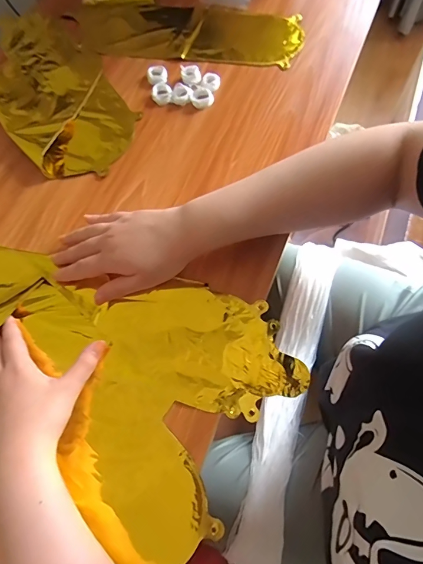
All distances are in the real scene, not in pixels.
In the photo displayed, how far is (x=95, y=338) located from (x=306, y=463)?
1.161ft

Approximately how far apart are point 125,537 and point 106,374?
0.146 metres

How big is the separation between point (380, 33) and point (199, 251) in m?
1.751

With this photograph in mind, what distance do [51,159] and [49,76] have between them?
6.26 inches

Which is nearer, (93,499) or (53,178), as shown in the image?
(93,499)

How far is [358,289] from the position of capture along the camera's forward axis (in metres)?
0.581

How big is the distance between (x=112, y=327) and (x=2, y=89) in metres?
0.411

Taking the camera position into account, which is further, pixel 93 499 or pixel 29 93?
pixel 29 93

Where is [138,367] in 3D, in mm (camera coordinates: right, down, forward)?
(-76, 89, 376)

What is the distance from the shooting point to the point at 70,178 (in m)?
0.477

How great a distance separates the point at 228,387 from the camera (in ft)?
1.184

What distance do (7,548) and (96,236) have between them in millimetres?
275

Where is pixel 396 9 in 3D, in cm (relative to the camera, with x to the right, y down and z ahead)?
(79.0, -116.5, 154.4)

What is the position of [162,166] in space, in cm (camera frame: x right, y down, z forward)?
(-6.4, -15.1, 47.4)

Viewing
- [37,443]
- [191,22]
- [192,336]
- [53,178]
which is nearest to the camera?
[37,443]

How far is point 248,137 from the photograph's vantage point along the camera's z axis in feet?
1.588

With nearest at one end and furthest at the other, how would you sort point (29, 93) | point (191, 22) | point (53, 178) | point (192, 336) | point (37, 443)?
1. point (37, 443)
2. point (192, 336)
3. point (53, 178)
4. point (29, 93)
5. point (191, 22)

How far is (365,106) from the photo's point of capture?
1613 mm

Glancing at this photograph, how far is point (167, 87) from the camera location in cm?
51.5

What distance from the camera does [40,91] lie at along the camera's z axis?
53.3 centimetres

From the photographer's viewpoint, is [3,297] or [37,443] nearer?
[37,443]

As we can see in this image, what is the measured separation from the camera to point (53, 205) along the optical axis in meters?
0.464

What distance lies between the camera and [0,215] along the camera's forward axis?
1.516 feet
